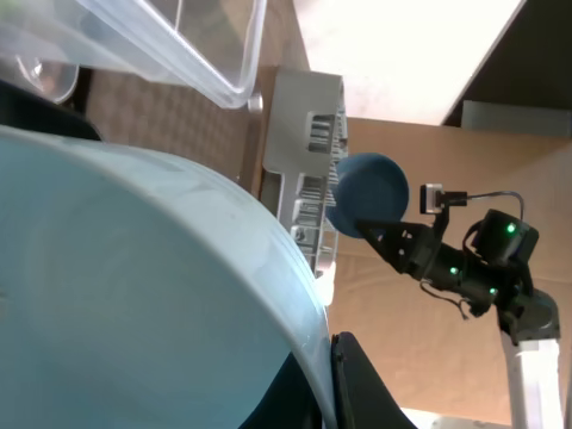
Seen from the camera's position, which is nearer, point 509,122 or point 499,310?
point 499,310

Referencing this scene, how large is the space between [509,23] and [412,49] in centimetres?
17.7

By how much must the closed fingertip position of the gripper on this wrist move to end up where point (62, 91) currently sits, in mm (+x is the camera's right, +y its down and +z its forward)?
(-114, -93, 99)

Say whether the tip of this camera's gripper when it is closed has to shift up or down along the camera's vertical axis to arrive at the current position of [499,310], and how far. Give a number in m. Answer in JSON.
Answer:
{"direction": "down", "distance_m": 0.092}

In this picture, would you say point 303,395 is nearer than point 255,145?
Yes

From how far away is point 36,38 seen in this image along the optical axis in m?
0.17

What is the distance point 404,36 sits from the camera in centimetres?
71.2

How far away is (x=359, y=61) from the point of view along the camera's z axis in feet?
2.71

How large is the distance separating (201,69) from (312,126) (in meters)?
0.47

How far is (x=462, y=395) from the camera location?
1.10 m

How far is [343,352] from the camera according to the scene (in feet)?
0.25

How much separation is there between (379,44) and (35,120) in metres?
0.72

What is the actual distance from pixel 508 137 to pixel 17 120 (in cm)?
126.6

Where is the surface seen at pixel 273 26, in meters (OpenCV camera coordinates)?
(-0.016, -0.263, 0.544)

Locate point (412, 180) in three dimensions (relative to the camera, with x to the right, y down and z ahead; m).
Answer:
(0.389, -0.104, 1.153)

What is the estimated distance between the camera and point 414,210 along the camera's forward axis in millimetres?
1133

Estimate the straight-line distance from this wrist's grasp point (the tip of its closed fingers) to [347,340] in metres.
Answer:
0.01

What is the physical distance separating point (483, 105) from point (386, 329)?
0.91 m

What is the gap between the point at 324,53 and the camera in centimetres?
80.4

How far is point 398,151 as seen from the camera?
1.16m

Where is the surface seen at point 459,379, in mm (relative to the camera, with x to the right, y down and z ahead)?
(518, 493, 1105)

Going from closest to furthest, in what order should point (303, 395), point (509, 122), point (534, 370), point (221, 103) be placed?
point (303, 395) < point (221, 103) < point (534, 370) < point (509, 122)

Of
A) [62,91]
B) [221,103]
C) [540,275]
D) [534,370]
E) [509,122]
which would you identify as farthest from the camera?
[509,122]

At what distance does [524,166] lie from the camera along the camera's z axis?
3.669ft

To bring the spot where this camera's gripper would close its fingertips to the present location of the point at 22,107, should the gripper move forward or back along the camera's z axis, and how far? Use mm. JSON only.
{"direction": "forward", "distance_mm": 55}

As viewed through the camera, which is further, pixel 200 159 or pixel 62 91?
pixel 200 159

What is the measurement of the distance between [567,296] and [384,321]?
55.6cm
